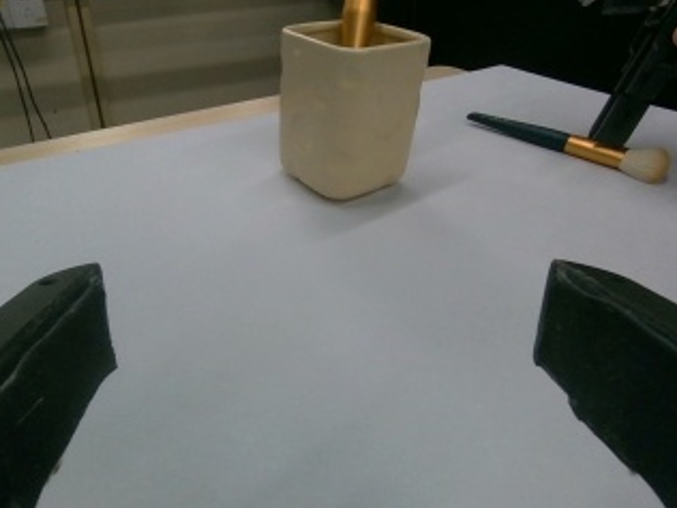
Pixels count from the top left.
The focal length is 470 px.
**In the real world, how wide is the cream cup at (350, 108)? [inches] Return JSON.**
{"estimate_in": 3.8}

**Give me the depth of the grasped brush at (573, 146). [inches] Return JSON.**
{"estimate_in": 16.4}

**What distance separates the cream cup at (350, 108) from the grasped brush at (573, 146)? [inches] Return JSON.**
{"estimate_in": 9.9}

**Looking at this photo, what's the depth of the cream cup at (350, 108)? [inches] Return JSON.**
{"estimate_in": 11.6}

